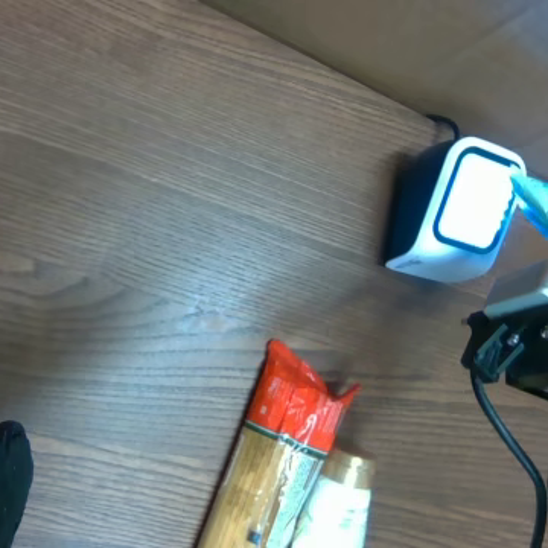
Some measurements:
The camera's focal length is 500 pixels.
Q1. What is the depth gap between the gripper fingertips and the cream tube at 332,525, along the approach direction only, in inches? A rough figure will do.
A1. It's 8 in.

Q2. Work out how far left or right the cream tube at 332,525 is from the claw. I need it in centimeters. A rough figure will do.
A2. It's 4 cm to the right.

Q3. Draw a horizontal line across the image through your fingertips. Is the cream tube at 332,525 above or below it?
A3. The cream tube at 332,525 appears below the fingertips in the image.

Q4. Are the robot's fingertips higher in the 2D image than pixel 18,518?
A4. Yes.

